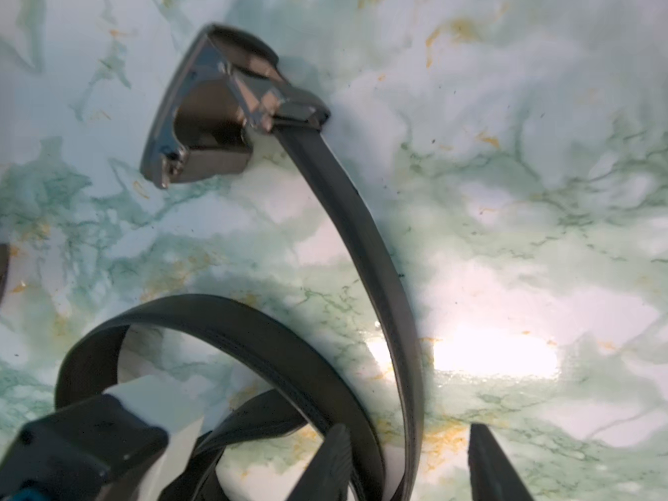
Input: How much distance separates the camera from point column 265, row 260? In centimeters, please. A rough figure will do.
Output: 19cm.
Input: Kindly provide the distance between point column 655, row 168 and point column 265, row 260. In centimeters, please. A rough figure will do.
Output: 18cm.
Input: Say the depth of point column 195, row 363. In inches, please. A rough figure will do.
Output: 9in.
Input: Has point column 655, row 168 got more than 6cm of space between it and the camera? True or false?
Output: True.
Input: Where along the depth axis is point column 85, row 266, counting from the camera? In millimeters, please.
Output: 241mm.
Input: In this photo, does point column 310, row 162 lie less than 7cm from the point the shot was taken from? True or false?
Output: False.
